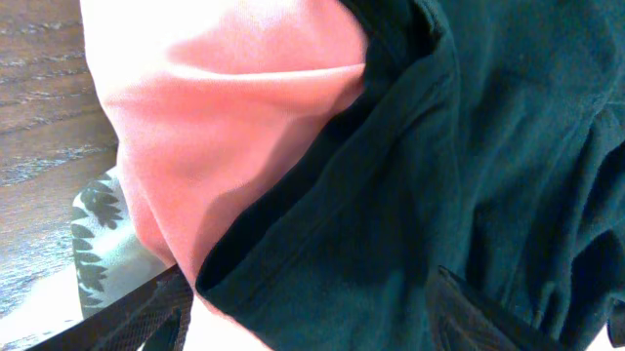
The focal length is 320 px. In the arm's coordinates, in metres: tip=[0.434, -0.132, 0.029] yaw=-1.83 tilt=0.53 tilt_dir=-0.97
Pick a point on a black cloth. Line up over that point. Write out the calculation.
Black cloth: at (459, 176)
Going straight down, the gripper lands at: (302, 283)
Offset right in the image ≈ 0.053 m
Offset up in the image ≈ 0.034 m
Image right, in the arm's axes = (cos(yaw), sin(yaw)) = (cos(-1.83), sin(-1.83)) = (-0.256, -0.967)
Image up, in the arm's axes = (-sin(yaw), cos(yaw)) = (0.967, -0.256)
Move = offset right × image right + offset up × image up = 0.053 × (-0.256, -0.967) + 0.034 × (0.967, -0.256) = (0.019, -0.060) m
Goal = tip + move = (0.434, -0.132) + (0.019, -0.060) = (0.453, -0.192) m
Distance to move = √(0.019² + (-0.060)²) = 0.063 m
Lined up to begin with (within 0.02 m)? 0.063 ≥ 0.02, so no
